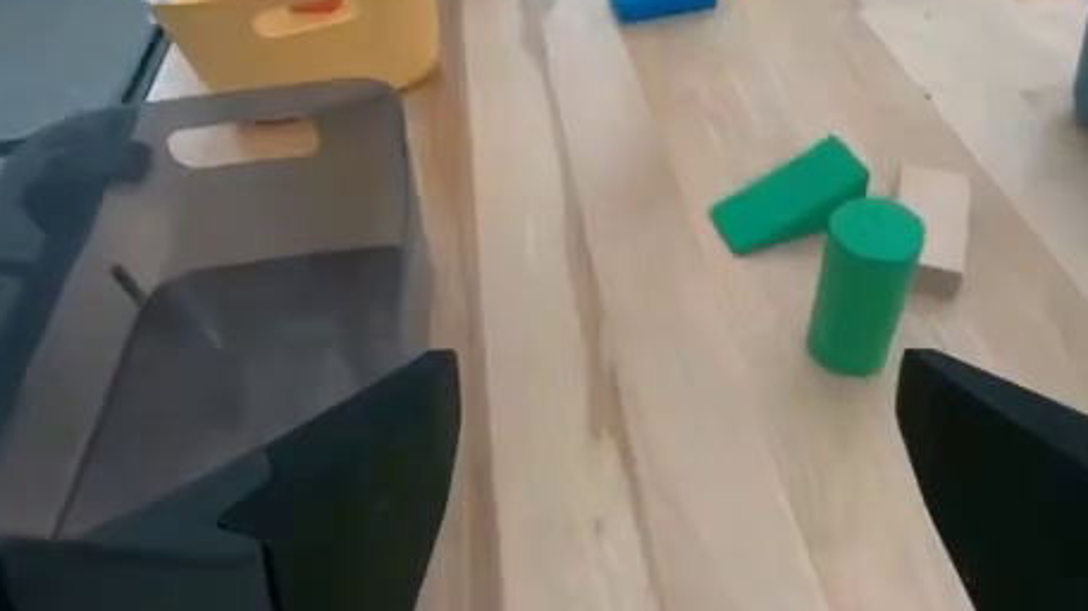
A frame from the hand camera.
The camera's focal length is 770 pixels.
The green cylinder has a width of 0.028 m.
